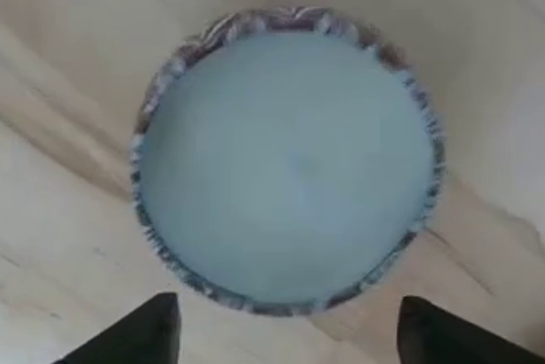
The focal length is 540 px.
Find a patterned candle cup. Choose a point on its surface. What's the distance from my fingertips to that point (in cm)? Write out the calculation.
Where the fingertips would meet: pixel (290, 317), depth: about 10.9 cm
Patterned candle cup: pixel (285, 162), depth: about 11.0 cm
Ahead = object depth - fingertip depth = 11.0 - 10.9 = 0.1 cm
Right of the fingertips: about -0.1 cm
Down from the fingertips: about -3.2 cm
Straight-line distance = sqrt(ahead^2 + right^2 + down^2) = sqrt(0.1^2 + (-0.1)^2 + (-3.2)^2) = 3.2 cm
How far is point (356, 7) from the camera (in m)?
0.121
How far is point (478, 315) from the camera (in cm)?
15.0
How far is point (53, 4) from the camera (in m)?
0.122
